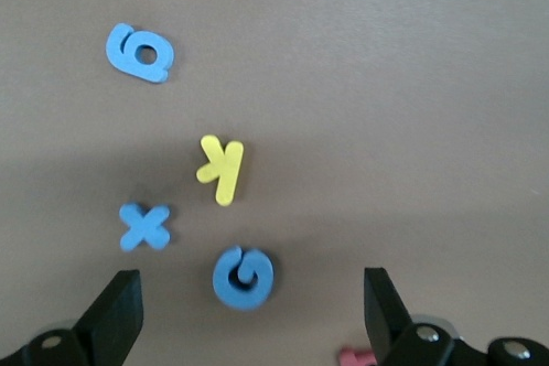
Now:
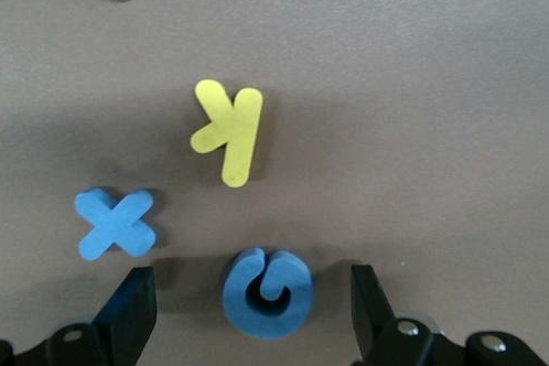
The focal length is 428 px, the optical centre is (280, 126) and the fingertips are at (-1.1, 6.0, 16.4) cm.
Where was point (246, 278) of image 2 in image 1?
[228, 267]
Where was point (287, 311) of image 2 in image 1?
[255, 290]
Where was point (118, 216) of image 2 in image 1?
[147, 222]
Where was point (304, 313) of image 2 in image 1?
[267, 291]
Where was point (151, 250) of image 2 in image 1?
[167, 246]
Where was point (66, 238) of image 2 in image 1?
[111, 236]
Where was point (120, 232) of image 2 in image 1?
[148, 232]
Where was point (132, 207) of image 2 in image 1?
[157, 216]
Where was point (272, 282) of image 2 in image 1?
[246, 270]
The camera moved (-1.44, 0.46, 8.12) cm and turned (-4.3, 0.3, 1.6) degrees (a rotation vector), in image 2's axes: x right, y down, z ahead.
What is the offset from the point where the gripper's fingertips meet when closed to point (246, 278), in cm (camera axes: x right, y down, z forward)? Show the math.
In image 1: (228, 267)
Lens distortion: small
Corrected for the turn = (228, 267) rotated by (4.3, -0.3, -1.6) degrees = (230, 234)
Shift in y = 234 - 278 = -44 px
Pixels from centre = 234 - 126 = 108 px
Depth = (focal length * move down - pixels from centre * move ahead) / shift = (428 * 0.46 - 108 * 8.12) / (-44) = (196.88 - 876.96) / (-44) = -680.08 / (-44) = 15.5 cm
Right of the camera = (x - centre x) * depth / focal length = (246 - 280) * 15.5 / 428 = -1.2 cm
Down from the camera = (y - centre y) * depth / focal length = (278 - 126) * 15.5 / 428 = 5.5 cm
Offset = (right, down, depth) - fingertips = (-1.2, 5.5, 15.5) - (-1.1, 6.0, 16.4) = (-0.1, -0.5, -0.9) cm
Would the fingertips close on that exact spot? yes
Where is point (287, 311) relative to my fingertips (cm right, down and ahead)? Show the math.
In image 1: (255, 290)
Lens distortion: small
Corrected for the turn = (255, 290) rotated by (4.3, -0.3, -1.6) degrees = (257, 255)
Shift in y = 255 - 311 = -56 px
Pixels from centre = 255 - 126 = 129 px
Depth = (focal length * move down - pixels from centre * move ahead) / shift = (428 * 0.46 - 129 * 8.12) / (-56) = (196.88 - 1047.48) / (-56) = -850.6 / (-56) = 15.2 cm
Right of the camera = (x - centre x) * depth / focal length = (287 - 280) * 15.2 / 428 = 0.2 cm
Down from the camera = (y - centre y) * depth / focal length = (311 - 126) * 15.2 / 428 = 6.6 cm
Offset = (right, down, depth) - fingertips = (0.2, 6.6, 15.2) - (-1.1, 6.0, 16.4) = (1.3, 0.6, -1.2) cm
Would the fingertips close on that exact spot? yes
